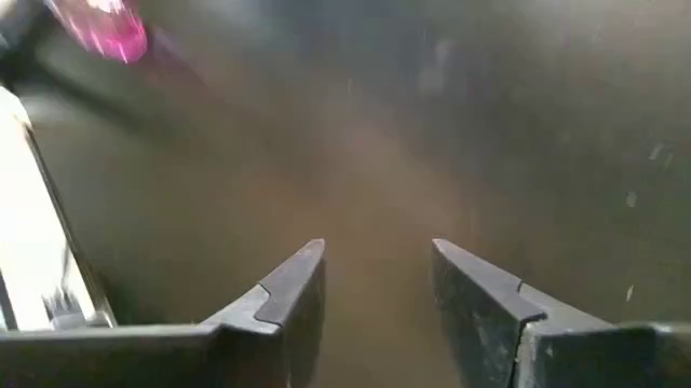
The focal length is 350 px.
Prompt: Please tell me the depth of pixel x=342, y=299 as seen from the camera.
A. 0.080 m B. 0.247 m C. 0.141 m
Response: B.

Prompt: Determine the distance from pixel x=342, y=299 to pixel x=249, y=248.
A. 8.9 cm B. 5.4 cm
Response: A.

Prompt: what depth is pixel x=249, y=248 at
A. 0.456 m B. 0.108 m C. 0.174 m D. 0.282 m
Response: D.

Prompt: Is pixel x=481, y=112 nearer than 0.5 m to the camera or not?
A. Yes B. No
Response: A.

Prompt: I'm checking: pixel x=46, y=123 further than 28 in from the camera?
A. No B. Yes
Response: A.

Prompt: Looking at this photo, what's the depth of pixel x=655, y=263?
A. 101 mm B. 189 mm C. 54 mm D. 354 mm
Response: B.

